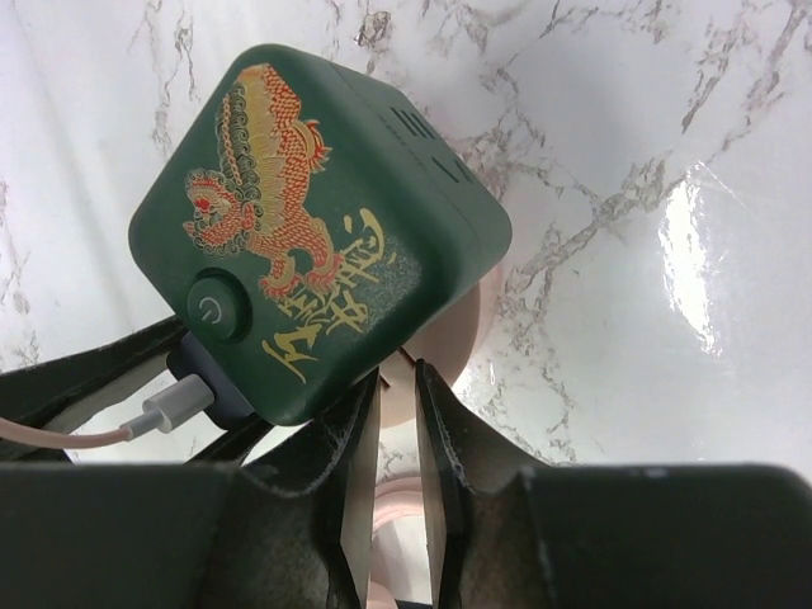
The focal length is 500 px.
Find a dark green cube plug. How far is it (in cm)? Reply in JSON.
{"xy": [311, 222], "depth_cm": 8.5}
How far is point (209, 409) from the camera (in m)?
0.138
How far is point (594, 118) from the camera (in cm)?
14.2
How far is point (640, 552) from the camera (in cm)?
3.0
